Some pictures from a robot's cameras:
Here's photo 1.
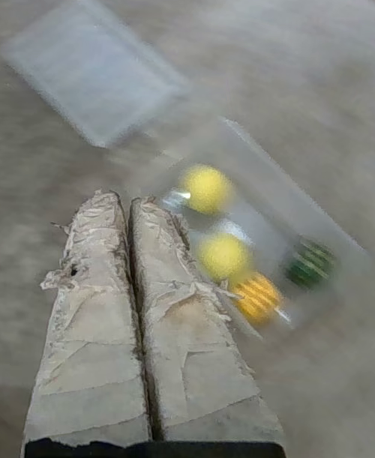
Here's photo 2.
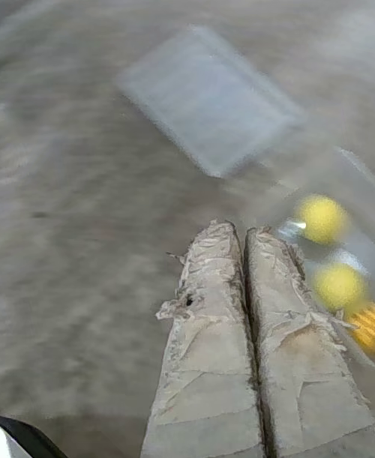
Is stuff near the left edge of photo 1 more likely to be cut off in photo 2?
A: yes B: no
B: no
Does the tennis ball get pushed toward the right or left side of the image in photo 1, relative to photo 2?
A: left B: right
A: left
